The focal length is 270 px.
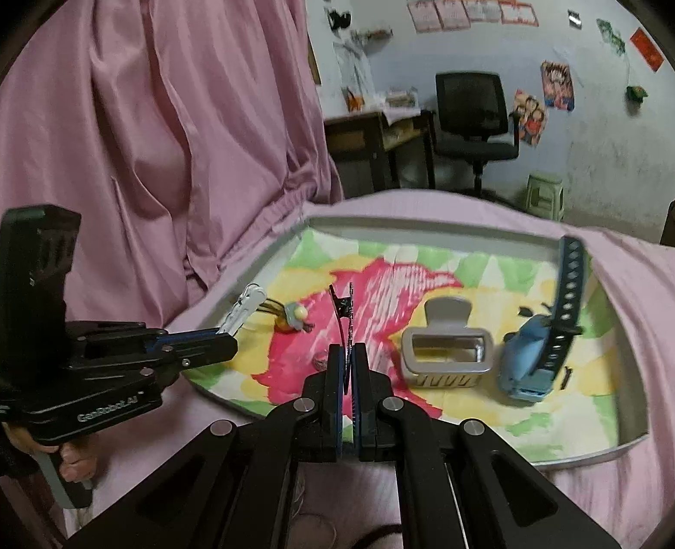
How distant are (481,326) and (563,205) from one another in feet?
6.192

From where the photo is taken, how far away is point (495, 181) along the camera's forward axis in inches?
64.29

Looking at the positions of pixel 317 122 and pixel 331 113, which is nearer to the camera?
pixel 317 122

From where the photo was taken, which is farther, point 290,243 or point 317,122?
point 317,122

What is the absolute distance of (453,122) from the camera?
54.54 inches

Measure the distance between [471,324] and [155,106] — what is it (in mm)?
630

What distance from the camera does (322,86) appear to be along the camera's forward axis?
1.133m

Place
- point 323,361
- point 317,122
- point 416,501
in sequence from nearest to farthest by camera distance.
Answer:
1. point 416,501
2. point 323,361
3. point 317,122

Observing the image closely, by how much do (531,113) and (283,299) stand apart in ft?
6.726

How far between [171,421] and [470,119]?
1.885 meters

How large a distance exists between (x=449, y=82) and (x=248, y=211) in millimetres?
1552

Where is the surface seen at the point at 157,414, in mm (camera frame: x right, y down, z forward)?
(-149, 113, 159)

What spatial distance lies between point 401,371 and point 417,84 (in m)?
1.981

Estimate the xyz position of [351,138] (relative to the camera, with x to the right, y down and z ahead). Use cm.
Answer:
(4.9, -49.7, 87.7)

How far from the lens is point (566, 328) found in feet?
0.328

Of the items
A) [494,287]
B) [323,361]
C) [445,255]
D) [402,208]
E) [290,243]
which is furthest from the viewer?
[402,208]

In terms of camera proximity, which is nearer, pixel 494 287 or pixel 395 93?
pixel 494 287

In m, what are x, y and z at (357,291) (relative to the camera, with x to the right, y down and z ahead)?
(0.019, 0.017, 0.254)

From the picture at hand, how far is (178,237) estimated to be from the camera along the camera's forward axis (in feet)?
1.705

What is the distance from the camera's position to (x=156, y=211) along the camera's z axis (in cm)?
45.2

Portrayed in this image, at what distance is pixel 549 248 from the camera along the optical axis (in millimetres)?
241

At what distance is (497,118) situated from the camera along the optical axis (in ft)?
4.042

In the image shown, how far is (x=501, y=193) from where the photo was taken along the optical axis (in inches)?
64.93
